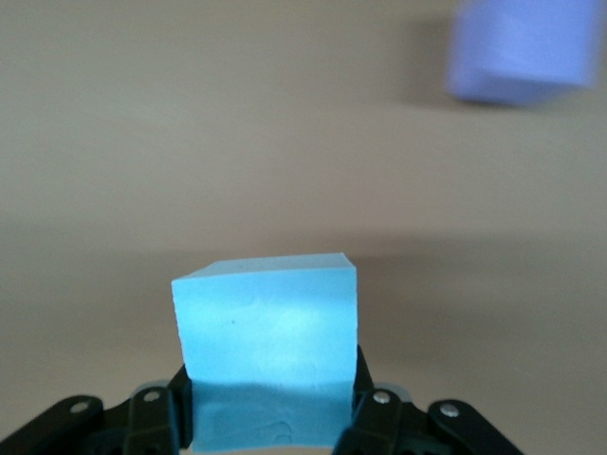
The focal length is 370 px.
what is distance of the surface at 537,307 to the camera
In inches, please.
About 11.5 inches.

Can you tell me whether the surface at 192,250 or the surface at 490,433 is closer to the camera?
The surface at 490,433.

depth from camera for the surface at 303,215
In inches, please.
About 11.3 inches.

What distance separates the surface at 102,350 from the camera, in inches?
About 11.9 inches.

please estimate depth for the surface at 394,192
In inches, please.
About 11.1 inches.

